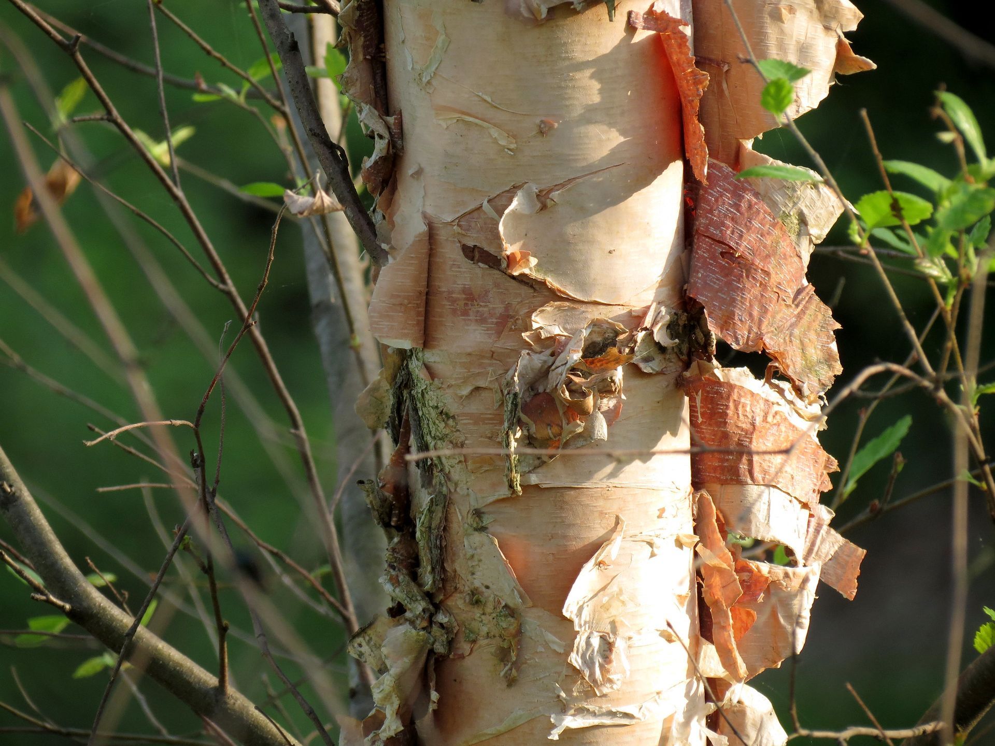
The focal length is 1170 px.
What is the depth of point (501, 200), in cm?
45.0
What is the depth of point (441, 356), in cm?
46.3
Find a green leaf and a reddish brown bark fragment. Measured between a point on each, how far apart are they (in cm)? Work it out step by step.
Green leaf: at (778, 173), depth: about 40.9 cm
Reddish brown bark fragment: at (759, 285), depth: about 46.6 cm
Gap in the image plane: about 3.5 cm
Depth gap = 46.6 - 40.9 = 5.7 cm
Total distance = sqrt(gap in the image plane^2 + depth gap^2) = sqrt(3.5^2 + 5.7^2) = 6.7 cm
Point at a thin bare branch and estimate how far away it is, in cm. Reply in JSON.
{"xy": [136, 427], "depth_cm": 52.6}
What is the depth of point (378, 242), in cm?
48.9
